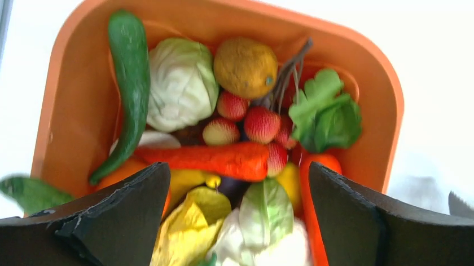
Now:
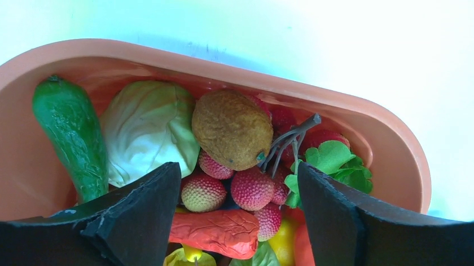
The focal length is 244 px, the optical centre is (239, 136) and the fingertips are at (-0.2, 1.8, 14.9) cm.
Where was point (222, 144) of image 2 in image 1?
[240, 69]
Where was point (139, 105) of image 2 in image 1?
[173, 50]
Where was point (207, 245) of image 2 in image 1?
[225, 166]
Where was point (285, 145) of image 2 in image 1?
[287, 79]
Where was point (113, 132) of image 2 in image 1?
[154, 66]
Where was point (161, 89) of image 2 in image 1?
[189, 42]
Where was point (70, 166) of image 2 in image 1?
[125, 79]
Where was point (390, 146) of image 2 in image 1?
[372, 76]
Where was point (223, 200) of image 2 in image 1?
[237, 138]
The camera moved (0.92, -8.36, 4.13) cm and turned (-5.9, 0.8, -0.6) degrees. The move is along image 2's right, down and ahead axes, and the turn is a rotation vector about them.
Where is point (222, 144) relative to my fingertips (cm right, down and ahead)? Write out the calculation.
In image 1: (240, 69)
Lens distortion: small
Without the rotation = (240, 69) rotated by (5.9, -0.8, 0.6) degrees = (237, 41)
Shift in y = 41 − 144 = -103 px
Pixels from centre = 41 − 136 = -95 px
Depth = (focal length × move down − pixels from centre × move ahead) ÷ shift = (244 × (-8.36) − (-95) × 4.13) ÷ (-103) = (-2039.84 − (-392.35)) ÷ (-103) = -1647.49 ÷ (-103) = 16.0 cm
Right of the camera = (x − centre x) × depth ÷ focal length = (222 − 239) × 16.0 ÷ 244 = -1.1 cm
Down from the camera = (y − centre y) × depth ÷ focal length = (144 − 136) × 16.0 ÷ 244 = 0.5 cm
From the fingertips = (right, down, depth) − fingertips = (-1.1, 0.5, 16.0) − (-0.2, 1.8, 14.9) = (-0.9, -1.3, 1.1) cm
Would the fingertips close on that exact spot? no
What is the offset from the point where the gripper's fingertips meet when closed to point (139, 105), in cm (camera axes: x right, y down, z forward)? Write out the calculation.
In image 1: (173, 50)
Lens distortion: small
Without the rotation = (173, 50) rotated by (5.9, -0.8, 0.6) degrees = (167, 19)
Shift in y = 19 − 105 = -86 px
Pixels from centre = 19 − 136 = -117 px
Depth = (focal length × move down − pixels from centre × move ahead) ÷ shift = (244 × (-8.36) − (-117) × 4.13) ÷ (-86) = (-2039.84 − (-483.21)) ÷ (-86) = -1556.63 ÷ (-86) = 18.1 cm
Right of the camera = (x − centre x) × depth ÷ focal length = (139 − 239) × 18.1 ÷ 244 = -7.4 cm
Down from the camera = (y − centre y) × depth ÷ focal length = (105 − 136) × 18.1 ÷ 244 = -2.3 cm
From the fingertips = (right, down, depth) − fingertips = (-7.4, -2.3, 18.1) − (-0.2, 1.8, 14.9) = (-7.2, -4.1, 3.2) cm
Would the fingertips close on that exact spot? no
